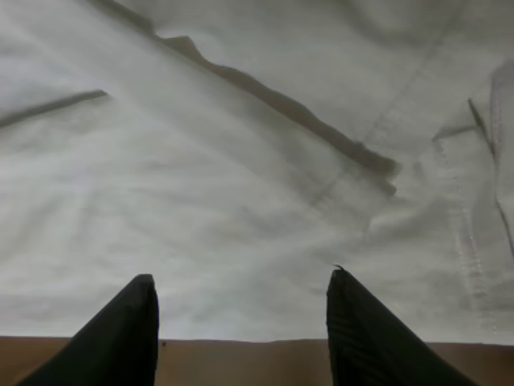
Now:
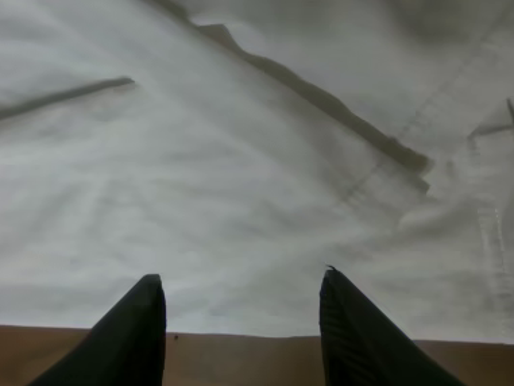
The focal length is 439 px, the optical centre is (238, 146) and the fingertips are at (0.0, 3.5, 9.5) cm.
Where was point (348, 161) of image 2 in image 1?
[315, 167]
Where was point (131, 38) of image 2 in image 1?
[102, 52]
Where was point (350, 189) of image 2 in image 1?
[318, 194]
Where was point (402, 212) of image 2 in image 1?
[370, 216]
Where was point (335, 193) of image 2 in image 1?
[304, 198]
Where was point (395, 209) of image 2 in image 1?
[363, 213]
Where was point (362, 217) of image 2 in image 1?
[332, 222]
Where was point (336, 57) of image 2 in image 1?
[298, 64]
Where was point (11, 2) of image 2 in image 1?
out of view
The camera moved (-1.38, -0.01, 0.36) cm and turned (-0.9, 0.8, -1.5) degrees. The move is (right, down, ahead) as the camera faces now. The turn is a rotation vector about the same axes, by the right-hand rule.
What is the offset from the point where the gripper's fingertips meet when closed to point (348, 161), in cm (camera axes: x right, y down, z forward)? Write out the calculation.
Match in image 1: (315, 167)
Lens distortion: small
Corrected for the turn = (315, 167) rotated by (0.9, -0.8, 1.5) degrees = (308, 162)
Parallax in x = 308 - 348 = -40 px
Pixels from centre = 308 - 238 = 70 px
Depth = (focal length · move right - pixels from centre · move ahead) / parallax = (439 · (-1.38) - 70 · 0.36) / (-40) = (-605.82 - 25.2) / (-40) = -631.02 / (-40) = 15.8 cm
Right of the camera = (x - centre x) · depth / focal length = (348 - 238) · 15.8 / 439 = 4.0 cm
Down from the camera = (y - centre y) · depth / focal length = (161 - 146) · 15.8 / 439 = 0.5 cm
From the fingertips = (right, down, depth) - fingertips = (4.0, 0.5, 15.8) - (0.0, 3.5, 9.5) = (4.0, -3.0, 6.3) cm
Between the fingers? no
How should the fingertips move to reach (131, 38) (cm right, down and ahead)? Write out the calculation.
Match in image 1: (102, 52)
Lens distortion: small
Corrected for the turn = (102, 52) rotated by (0.9, -0.8, 1.5) degrees = (97, 41)
Parallax in x = 97 - 131 = -34 px
Pixels from centre = 97 - 238 = -141 px
Depth = (focal length · move right - pixels from centre · move ahead) / parallax = (439 · (-1.38) - (-141) · 0.36) / (-34) = (-605.82 - (-50.76)) / (-34) = -555.06 / (-34) = 16.3 cm
Right of the camera = (x - centre x) · depth / focal length = (131 - 238) · 16.3 / 439 = -4.0 cm
Down from the camera = (y - centre y) · depth / focal length = (38 - 146) · 16.3 / 439 = -4.0 cm
From the fingertips = (right, down, depth) - fingertips = (-4.0, -4.0, 16.3) - (0.0, 3.5, 9.5) = (-4.0, -7.5, 6.8) cm
Between the fingers? no
